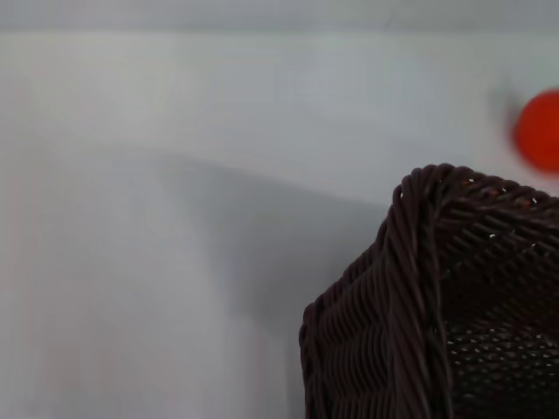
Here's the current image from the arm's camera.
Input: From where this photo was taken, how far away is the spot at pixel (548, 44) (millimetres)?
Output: 531 mm
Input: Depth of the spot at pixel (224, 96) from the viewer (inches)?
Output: 15.5 in
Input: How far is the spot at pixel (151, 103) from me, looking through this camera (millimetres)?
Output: 377 mm
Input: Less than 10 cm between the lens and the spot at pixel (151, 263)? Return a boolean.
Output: false
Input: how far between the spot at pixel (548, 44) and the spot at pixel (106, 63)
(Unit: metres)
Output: 0.423 m
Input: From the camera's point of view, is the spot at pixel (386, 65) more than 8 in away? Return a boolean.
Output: true
